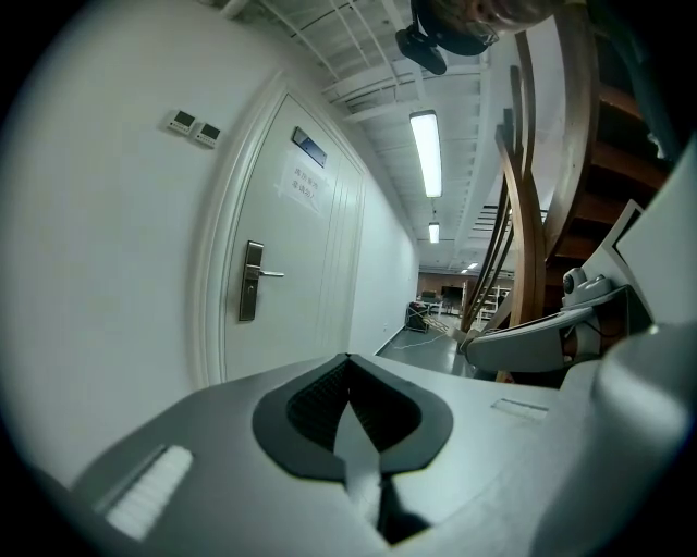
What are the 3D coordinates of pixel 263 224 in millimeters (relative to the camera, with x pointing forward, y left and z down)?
(634, 357, -214)

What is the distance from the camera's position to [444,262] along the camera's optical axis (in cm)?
350.8

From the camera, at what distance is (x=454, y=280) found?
369.9cm

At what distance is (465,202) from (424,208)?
71.4 centimetres

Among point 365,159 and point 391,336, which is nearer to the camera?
point 365,159

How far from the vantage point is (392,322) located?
102.64 inches

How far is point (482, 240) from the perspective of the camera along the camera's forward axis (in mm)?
2944

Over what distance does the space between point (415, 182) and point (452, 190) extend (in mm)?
569

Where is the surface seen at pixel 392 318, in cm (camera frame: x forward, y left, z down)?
(254.8, -71.5, 68.8)

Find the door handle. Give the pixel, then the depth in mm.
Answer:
(253, 280), 614 mm

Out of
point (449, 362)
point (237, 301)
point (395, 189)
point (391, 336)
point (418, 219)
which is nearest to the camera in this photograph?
point (237, 301)

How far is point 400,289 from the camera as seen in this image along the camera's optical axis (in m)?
2.826

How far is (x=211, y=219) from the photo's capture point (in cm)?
44.6

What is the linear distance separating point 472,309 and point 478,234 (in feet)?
5.895

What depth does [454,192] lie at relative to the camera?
78.05 inches

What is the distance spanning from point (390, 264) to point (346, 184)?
132.6cm

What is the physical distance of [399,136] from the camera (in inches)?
51.67

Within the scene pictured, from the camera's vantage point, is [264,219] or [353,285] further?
[353,285]
